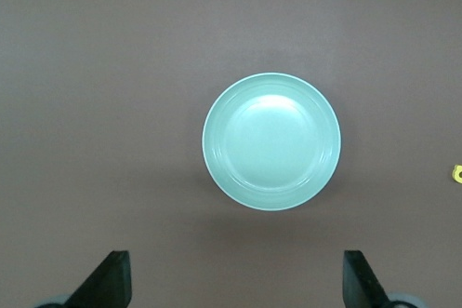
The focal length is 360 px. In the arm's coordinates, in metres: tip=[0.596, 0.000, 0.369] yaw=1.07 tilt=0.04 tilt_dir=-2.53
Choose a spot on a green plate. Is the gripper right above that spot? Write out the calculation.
Green plate: pixel (270, 139)
Spot straight below the gripper: (262, 146)
Gap right in the picture ≈ 0.013 m
Gap up in the picture ≈ 0.010 m
Picture right, in the arm's axes = (cos(yaw), sin(yaw)) = (cos(1.07), sin(1.07)) = (0.480, 0.877)
Picture up, in the arm's axes = (-sin(yaw), cos(yaw)) = (-0.877, 0.480)
Move = gap right × picture right + gap up × picture up = 0.013 × (0.480, 0.877) + 0.010 × (-0.877, 0.480) = (-0.003, 0.016) m
New position = tip + move = (0.596, 0.000) + (-0.003, 0.016) = (0.593, 0.016) m
Length of the move = √((-0.003)² + 0.016²) = 0.016 m
Lined up (within 0.02 m)? 0.016 < 0.02, so yes
